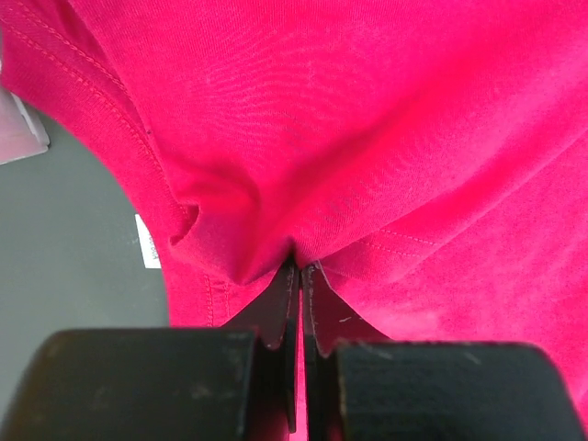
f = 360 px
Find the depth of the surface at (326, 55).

Roughly 0.124 meters.

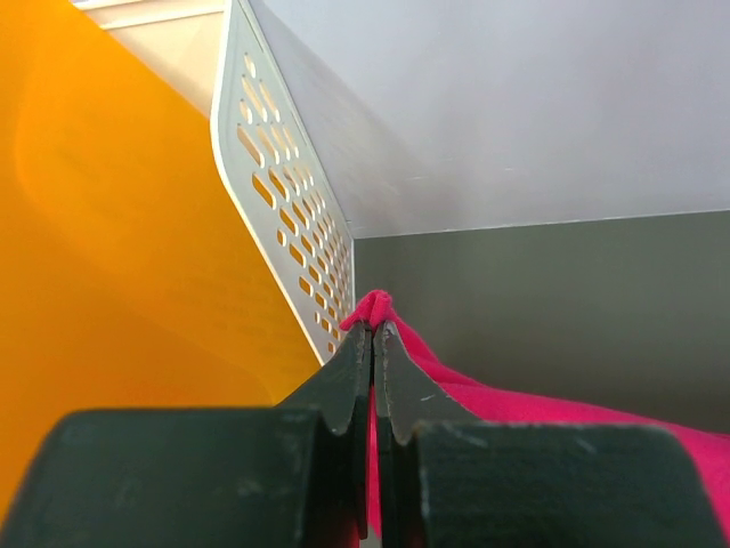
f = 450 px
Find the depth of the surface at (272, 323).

Roughly 0.320 meters.

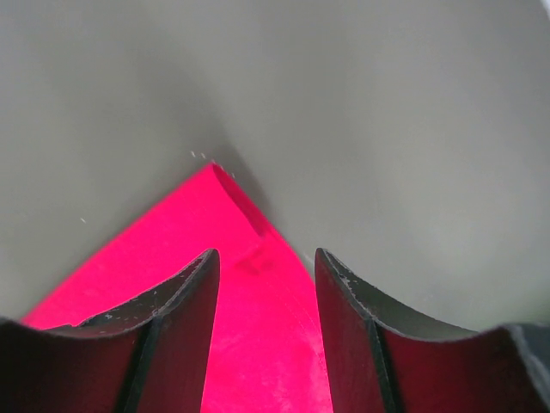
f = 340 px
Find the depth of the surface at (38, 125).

Roughly 0.188 meters.

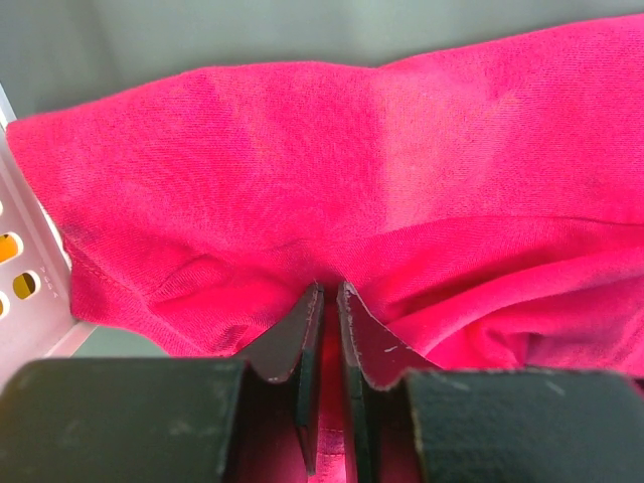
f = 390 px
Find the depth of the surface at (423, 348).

Roughly 0.142 meters.

